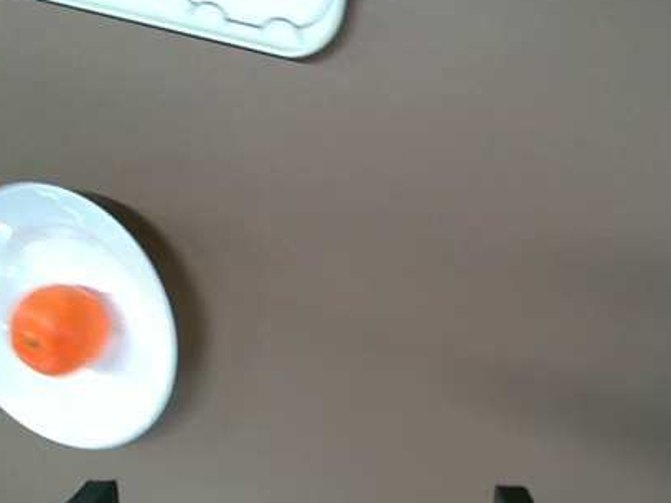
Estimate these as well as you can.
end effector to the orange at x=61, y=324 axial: 12.7 inches
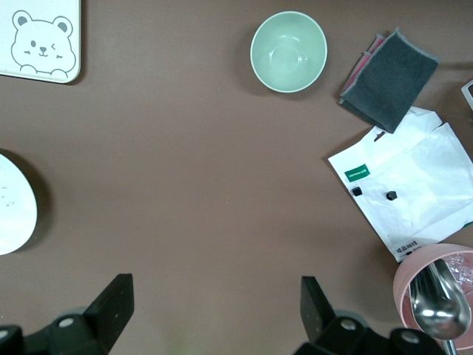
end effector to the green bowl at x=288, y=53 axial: 13.8 inches
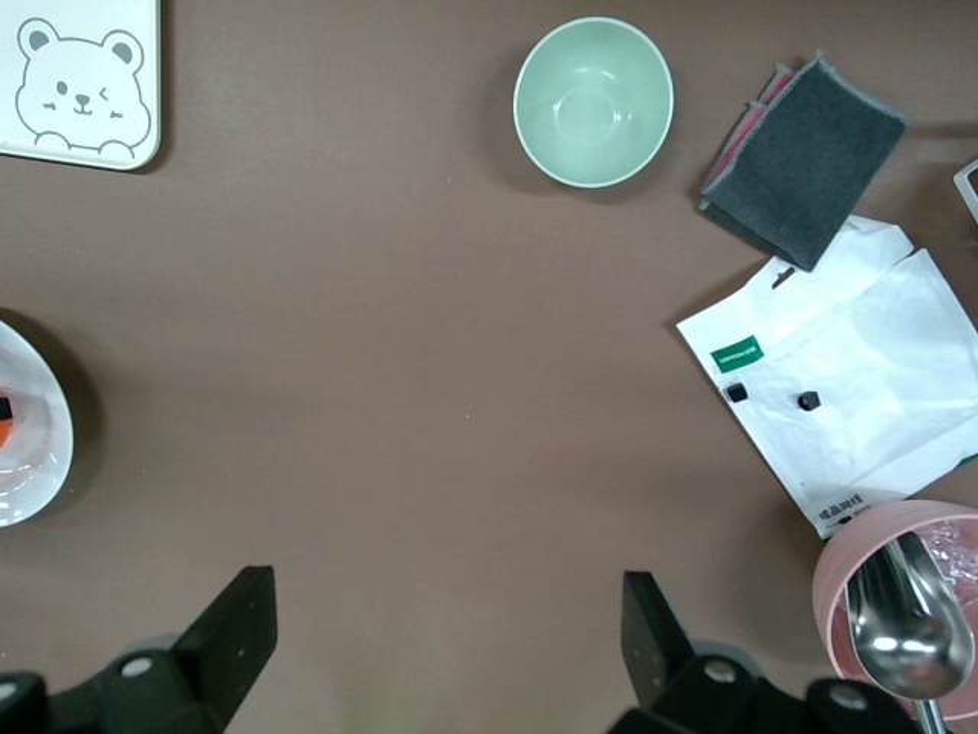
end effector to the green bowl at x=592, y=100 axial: 13.6 inches
